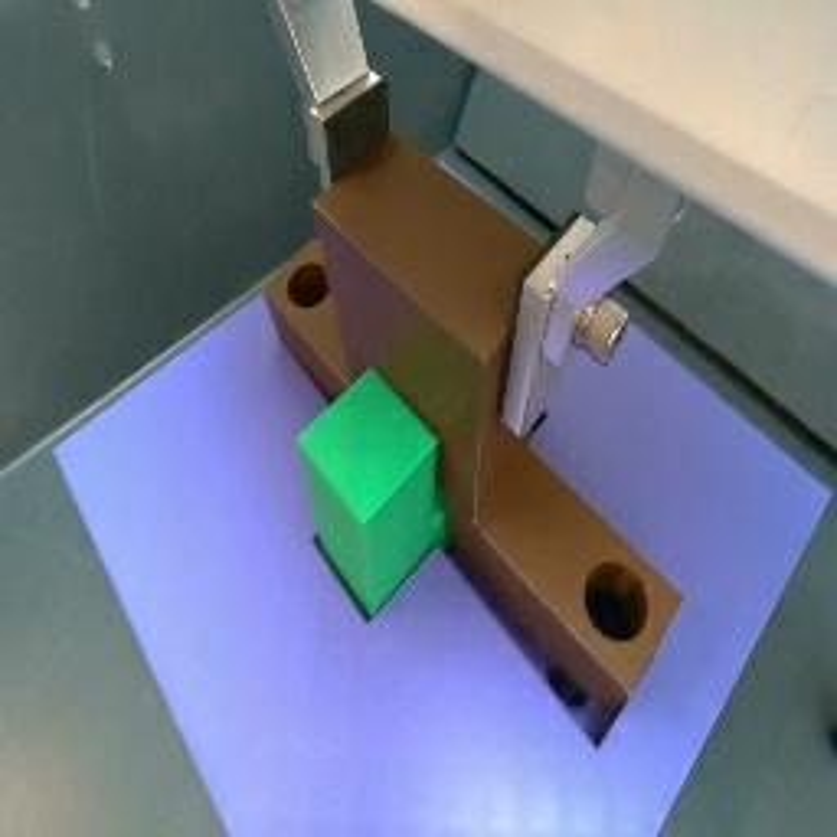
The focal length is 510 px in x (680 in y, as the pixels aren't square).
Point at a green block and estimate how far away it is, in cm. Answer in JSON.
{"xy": [371, 462], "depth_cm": 14.9}
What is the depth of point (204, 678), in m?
0.173
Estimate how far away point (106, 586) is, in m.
0.239
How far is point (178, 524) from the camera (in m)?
0.197
